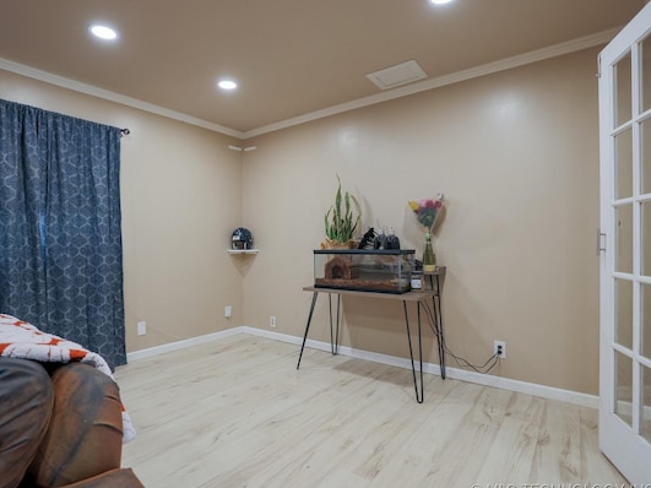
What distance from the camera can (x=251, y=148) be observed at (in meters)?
4.17

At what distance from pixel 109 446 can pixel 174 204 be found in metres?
3.13

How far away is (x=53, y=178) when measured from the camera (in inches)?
104

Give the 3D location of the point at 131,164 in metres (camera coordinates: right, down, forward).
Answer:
(-1.76, -0.72, 3.19)

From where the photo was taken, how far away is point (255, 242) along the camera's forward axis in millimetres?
4147

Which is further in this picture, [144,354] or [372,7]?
[144,354]

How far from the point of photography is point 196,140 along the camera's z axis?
373 cm

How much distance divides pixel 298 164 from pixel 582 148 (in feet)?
7.74

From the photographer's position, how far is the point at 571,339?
2.50 m

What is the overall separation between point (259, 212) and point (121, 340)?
6.20ft

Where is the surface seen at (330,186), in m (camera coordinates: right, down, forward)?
(0.04, -0.56, 3.56)

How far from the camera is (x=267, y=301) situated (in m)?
4.04

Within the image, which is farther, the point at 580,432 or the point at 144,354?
the point at 144,354

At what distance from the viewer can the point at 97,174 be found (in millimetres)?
2886

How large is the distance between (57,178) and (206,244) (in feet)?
4.87

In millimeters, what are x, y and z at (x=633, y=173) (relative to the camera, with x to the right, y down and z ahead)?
(1372, -317, 1723)

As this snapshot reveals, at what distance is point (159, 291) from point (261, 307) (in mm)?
1142

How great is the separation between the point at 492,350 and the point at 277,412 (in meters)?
1.62

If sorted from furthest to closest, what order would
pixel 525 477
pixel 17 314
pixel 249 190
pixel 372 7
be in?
pixel 249 190 > pixel 17 314 > pixel 372 7 > pixel 525 477

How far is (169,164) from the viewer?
11.4 ft

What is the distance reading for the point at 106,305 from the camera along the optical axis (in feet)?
9.48

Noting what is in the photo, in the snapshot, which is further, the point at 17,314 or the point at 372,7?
the point at 17,314

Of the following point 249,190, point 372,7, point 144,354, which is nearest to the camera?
point 372,7
